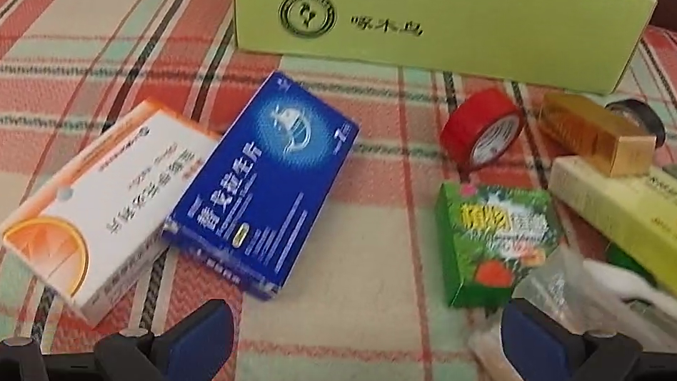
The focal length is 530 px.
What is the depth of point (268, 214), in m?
0.230
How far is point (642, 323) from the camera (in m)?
0.181
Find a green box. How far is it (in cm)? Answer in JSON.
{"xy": [438, 8], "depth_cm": 32.0}
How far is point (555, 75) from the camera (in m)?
0.358
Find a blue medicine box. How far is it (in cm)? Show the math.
Location: (244, 217)
Edges: (214, 150), (315, 216)
Size in pixels = sqrt((315 - 214)**2 + (216 - 150)**2) = 121 px
Real size ~ 5.5 cm
Distance = focal length * real size / size in pixels = 530 * 5.5 / 121 = 24.1 cm
